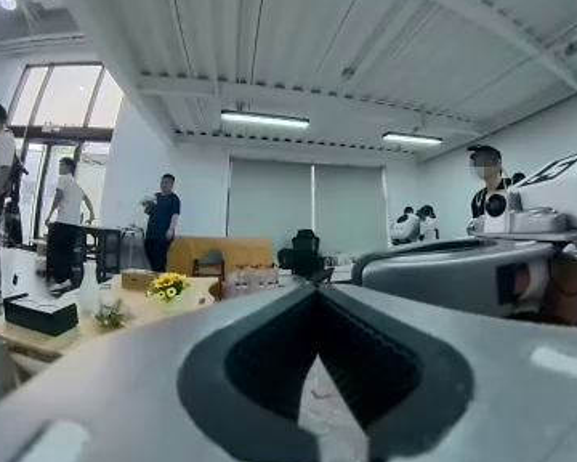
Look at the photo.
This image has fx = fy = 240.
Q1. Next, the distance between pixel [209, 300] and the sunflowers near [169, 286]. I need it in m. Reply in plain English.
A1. Approximately 0.32 m.

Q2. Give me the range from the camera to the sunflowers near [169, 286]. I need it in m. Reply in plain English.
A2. Around 1.08 m.

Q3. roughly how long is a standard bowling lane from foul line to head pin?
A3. about 18 metres (60 feet)

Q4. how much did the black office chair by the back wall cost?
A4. the photo doesn't show what the chair cost, so i can't tell.

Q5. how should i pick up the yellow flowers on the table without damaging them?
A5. hold them gently from the base and lift slowly, keeping clear of the petals.

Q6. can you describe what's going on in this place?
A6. it's a bright indoor room with a corrugated white ceiling, strip lights and tall windows on the left. several people are standing around, and there's a wooden table with flowers and other items on it. grey and white robotic-looking equipment fills the foreground and the right side.

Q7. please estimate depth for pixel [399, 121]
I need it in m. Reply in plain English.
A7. Approximately 3.13 m.

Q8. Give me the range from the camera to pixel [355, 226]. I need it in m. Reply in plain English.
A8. It's about 5.15 m away.

